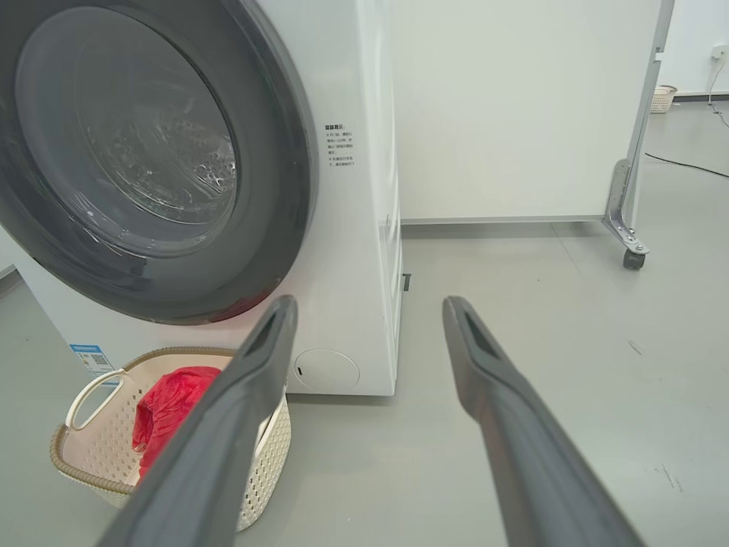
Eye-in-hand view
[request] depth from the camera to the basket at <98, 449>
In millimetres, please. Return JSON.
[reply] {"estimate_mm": 506}
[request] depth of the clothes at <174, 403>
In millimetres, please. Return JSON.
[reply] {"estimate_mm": 441}
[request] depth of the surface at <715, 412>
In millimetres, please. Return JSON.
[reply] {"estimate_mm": 554}
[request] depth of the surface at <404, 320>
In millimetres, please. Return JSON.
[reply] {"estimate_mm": 854}
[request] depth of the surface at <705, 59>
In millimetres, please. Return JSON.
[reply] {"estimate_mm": 2271}
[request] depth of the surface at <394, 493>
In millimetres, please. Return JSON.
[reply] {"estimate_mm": 505}
